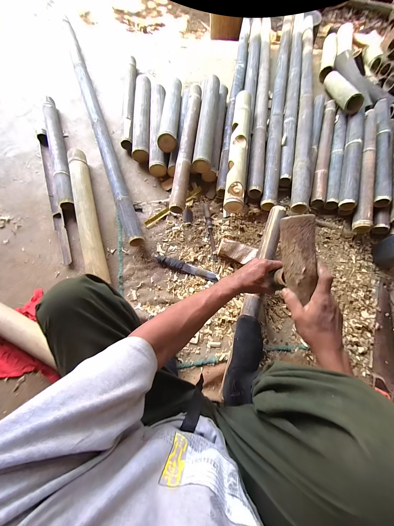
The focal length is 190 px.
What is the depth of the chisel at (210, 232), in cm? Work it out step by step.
Edges: (205, 203), (216, 260)
Real size ~ 23.8 cm
Apparent size = sqrt((216 - 205)**2 + (260 - 203)**2) = 58 px
Depth = focal length * real size / apparent size = 190 * 23.8 / 58 = 78.0 cm
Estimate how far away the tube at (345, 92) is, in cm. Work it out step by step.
Edges: (326, 75), (359, 109)
Real size ~ 24.7 cm
Apparent size = sqrt((359 - 326)**2 + (109 - 75)**2) = 47 px
Depth = focal length * real size / apparent size = 190 * 24.7 / 47 = 99.9 cm
